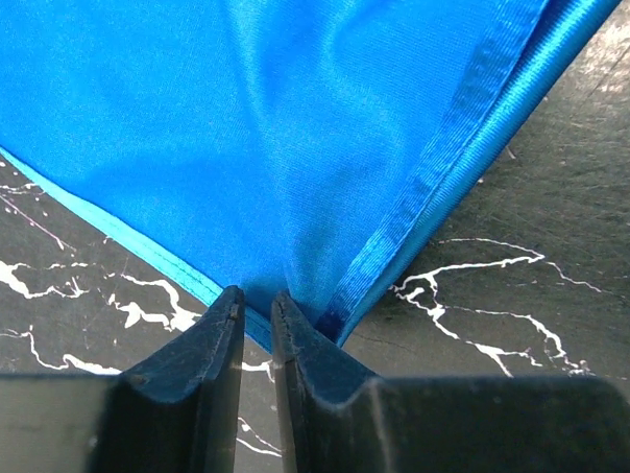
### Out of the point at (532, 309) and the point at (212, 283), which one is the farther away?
point at (212, 283)

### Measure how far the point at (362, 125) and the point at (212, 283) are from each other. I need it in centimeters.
7.4

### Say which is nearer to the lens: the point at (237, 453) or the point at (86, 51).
point at (86, 51)

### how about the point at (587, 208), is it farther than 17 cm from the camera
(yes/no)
no

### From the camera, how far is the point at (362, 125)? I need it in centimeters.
11.9

